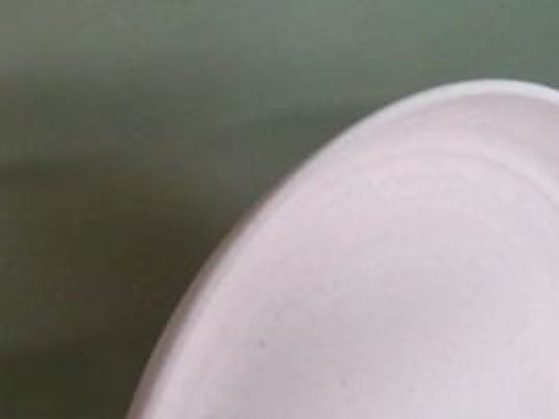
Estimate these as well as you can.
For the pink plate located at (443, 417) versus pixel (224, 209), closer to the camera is the pink plate located at (443, 417).
